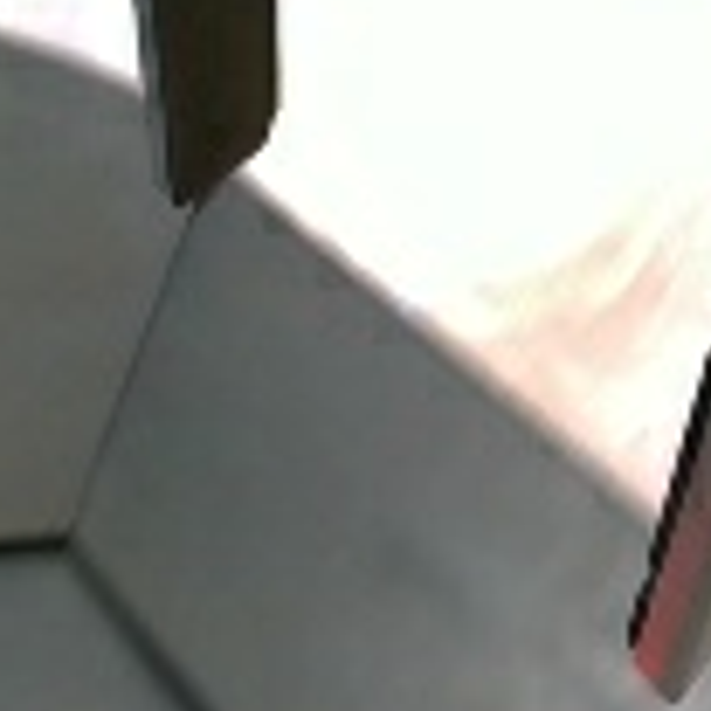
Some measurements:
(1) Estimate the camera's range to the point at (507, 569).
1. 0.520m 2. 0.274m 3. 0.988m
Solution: 1
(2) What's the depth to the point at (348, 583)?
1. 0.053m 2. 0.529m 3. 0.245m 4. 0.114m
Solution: 2
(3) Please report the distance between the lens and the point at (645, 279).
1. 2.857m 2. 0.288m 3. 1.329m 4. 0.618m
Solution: 4
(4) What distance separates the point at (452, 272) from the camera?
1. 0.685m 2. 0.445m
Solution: 1
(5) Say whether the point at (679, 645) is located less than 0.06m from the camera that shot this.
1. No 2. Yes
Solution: 1
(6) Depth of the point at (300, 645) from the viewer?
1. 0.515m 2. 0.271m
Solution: 1
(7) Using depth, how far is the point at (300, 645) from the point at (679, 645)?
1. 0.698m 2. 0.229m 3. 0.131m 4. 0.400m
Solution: 4
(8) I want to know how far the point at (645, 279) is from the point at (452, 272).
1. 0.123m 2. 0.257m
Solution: 1
